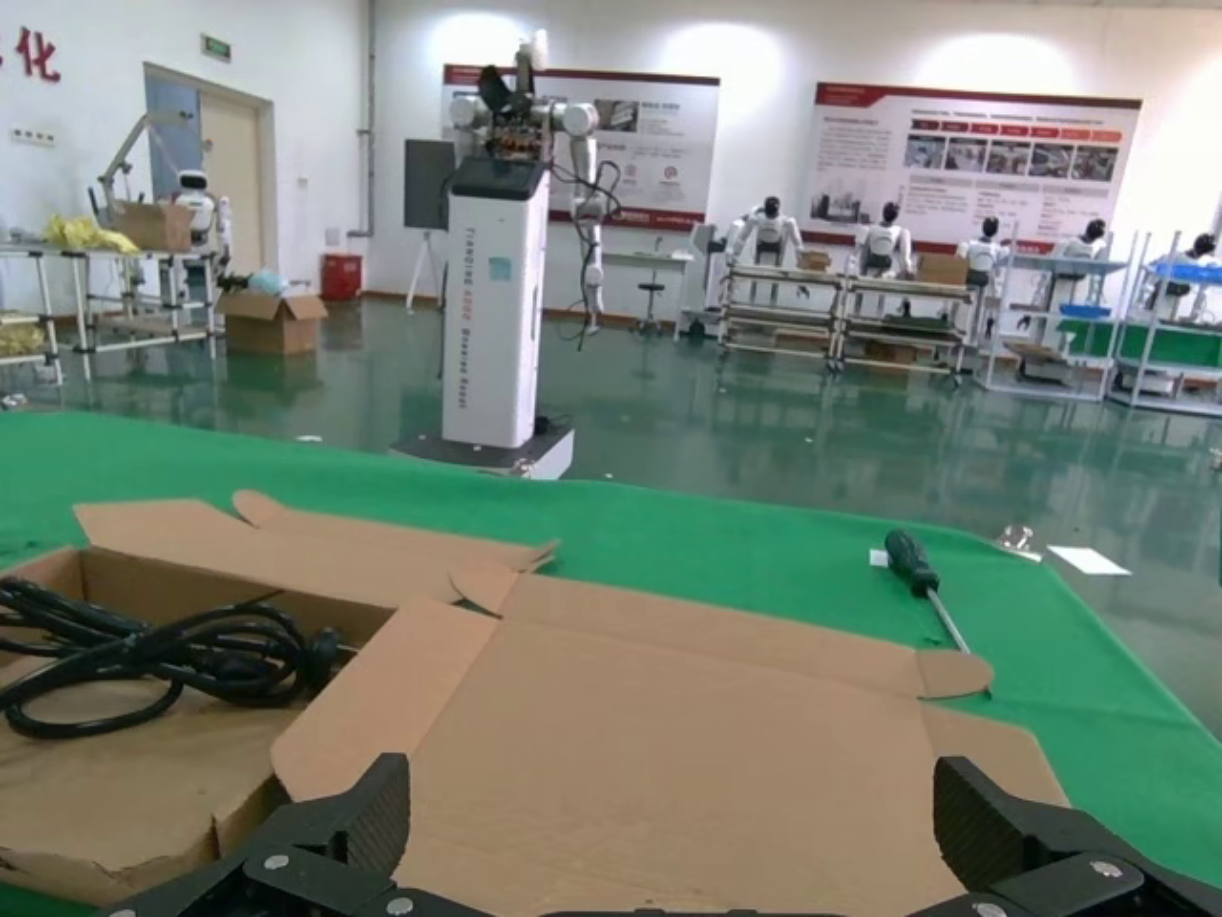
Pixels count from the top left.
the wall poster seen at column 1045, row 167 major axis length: 252.2 cm
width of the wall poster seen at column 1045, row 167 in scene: 117.0 cm
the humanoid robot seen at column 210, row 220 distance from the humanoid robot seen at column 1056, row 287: 640.1 cm
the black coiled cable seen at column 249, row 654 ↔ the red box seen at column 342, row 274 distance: 703.3 cm
